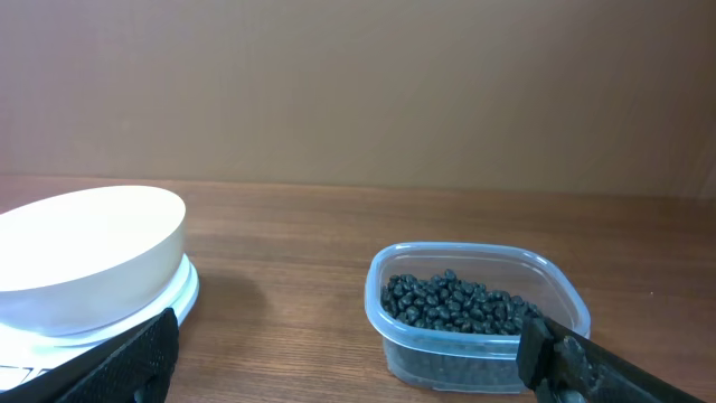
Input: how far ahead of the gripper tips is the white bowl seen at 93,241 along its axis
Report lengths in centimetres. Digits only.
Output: 24.1
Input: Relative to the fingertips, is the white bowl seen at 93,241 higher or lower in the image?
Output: Higher
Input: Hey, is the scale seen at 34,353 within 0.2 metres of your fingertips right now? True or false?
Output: False
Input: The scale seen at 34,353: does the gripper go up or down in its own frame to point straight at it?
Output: down
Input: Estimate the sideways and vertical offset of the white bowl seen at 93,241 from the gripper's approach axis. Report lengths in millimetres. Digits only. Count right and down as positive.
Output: -266, 117
